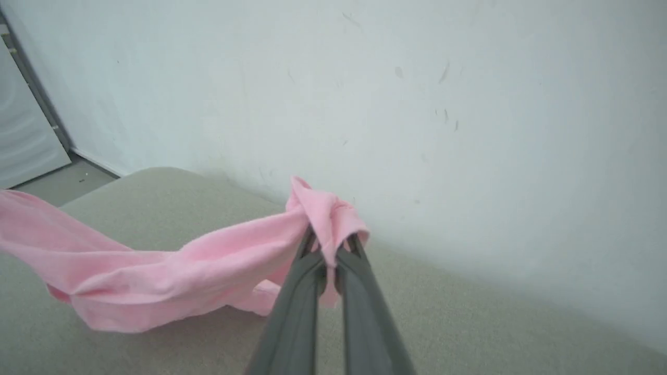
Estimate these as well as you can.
[INFO] distance camera to the surface at [561, 108] (m): 0.30
[INFO] the surface at [603, 187] distance to camera (m): 0.32
[INFO] the surface at [553, 311] distance from lens (m): 0.36
[INFO] farther of the surface at [366, 19] and the surface at [491, 260]: surface at [491, 260]
[INFO] the surface at [533, 275] depth estimate (m): 0.44
[INFO] distance from camera to the surface at [442, 358] (m): 0.30
